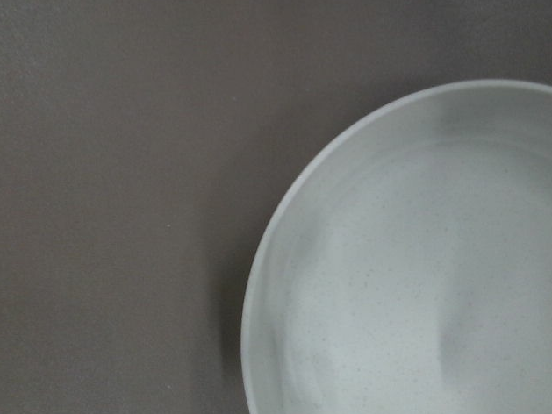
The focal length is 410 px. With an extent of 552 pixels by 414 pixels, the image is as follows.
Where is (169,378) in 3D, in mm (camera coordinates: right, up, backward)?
(-45, -72, -172)

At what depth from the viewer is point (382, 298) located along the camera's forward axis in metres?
0.175

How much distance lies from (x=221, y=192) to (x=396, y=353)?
0.102 metres

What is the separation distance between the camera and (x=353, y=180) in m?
0.170

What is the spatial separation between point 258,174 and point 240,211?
18 millimetres

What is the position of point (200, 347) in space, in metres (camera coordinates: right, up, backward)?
(-0.032, -0.060, -0.173)

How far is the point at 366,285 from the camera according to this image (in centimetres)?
17.5

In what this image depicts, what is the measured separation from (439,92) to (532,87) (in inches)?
1.46

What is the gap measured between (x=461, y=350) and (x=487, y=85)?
110 mm

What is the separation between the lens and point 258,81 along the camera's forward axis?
18.1 cm

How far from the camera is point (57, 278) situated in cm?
17.1

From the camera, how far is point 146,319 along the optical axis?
17.2cm

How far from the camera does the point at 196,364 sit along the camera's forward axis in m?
0.173

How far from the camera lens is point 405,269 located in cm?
17.6

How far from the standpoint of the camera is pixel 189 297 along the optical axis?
174mm

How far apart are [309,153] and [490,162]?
0.080 metres

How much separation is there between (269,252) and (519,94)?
0.117 meters

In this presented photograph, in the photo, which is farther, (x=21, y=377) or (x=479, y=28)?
(x=479, y=28)

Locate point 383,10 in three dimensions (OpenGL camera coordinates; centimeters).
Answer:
(4.9, 9.0, -18.7)
